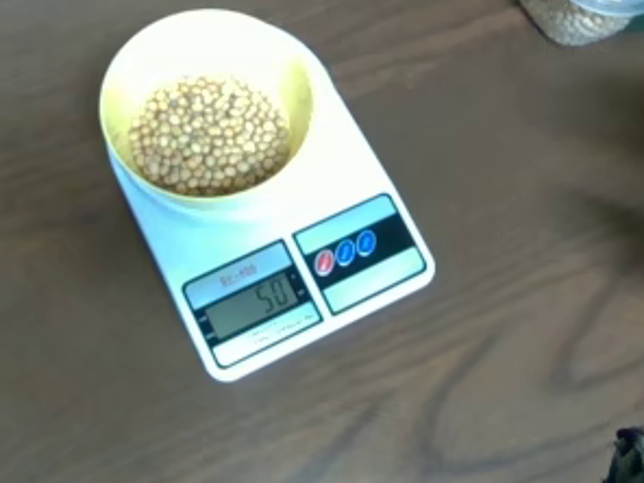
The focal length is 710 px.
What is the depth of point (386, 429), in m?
0.410
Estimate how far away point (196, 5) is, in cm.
51.0
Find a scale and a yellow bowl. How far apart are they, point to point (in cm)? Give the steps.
Scale: pixel (288, 257), depth ≈ 42.4 cm
Yellow bowl: pixel (207, 42), depth ≈ 41.6 cm
Gap across the image ≈ 13.5 cm
Depth gap = 42.4 − 41.6 = 0.8 cm
Total distance = √(gap across the image² + depth gap²) = √(13.5² + 0.8²) = 13.5 cm
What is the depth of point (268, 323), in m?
0.413
